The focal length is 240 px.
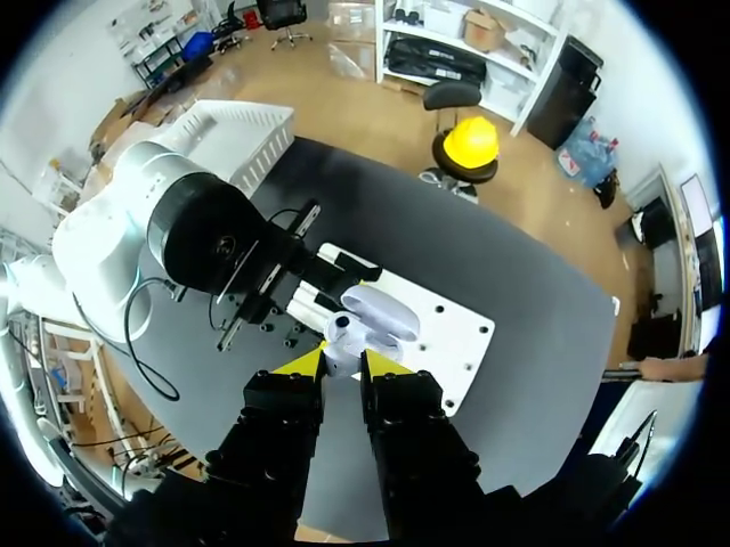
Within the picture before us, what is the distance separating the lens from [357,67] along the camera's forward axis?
1.471 m

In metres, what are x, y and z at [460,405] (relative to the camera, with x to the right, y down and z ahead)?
(0.165, 0.212, 0.294)

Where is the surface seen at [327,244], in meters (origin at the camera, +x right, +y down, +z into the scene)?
(-0.036, -0.032, 0.370)

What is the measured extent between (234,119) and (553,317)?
801 millimetres

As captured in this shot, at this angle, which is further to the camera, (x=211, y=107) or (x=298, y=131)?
(x=298, y=131)

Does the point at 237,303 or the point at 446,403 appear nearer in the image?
the point at 237,303

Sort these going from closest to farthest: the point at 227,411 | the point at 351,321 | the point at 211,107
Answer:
the point at 351,321, the point at 227,411, the point at 211,107

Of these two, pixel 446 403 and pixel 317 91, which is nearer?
pixel 446 403

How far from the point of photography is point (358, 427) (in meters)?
0.297

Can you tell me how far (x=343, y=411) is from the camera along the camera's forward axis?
0.305 m

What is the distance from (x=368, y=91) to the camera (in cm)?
152.0

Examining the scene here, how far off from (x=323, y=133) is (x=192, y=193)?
154.7 centimetres

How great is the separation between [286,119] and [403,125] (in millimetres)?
1304

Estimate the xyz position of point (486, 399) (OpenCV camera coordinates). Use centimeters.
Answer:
(21.1, 21.1, 29.2)

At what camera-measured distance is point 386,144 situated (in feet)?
4.457

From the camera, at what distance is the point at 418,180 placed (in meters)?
0.402

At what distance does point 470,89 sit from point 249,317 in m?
1.159

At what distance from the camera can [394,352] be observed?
134 mm

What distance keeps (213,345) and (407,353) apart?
31.0cm

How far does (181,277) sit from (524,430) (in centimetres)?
51.2

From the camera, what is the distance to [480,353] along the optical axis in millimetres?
308

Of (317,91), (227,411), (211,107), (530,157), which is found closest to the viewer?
(227,411)

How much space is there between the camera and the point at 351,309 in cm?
13.6
